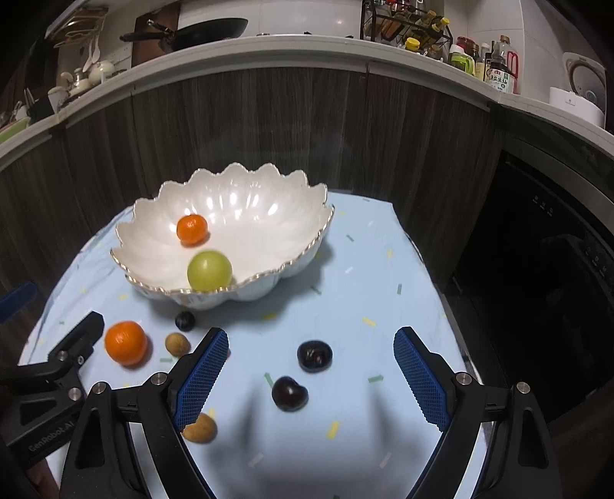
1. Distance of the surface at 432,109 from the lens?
16.8 in
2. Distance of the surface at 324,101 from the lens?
17.1 in
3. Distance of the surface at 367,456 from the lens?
5.1 in
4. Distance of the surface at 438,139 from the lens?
18.8 in
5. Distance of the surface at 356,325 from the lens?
8.8 in
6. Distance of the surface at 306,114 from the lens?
17.9 in
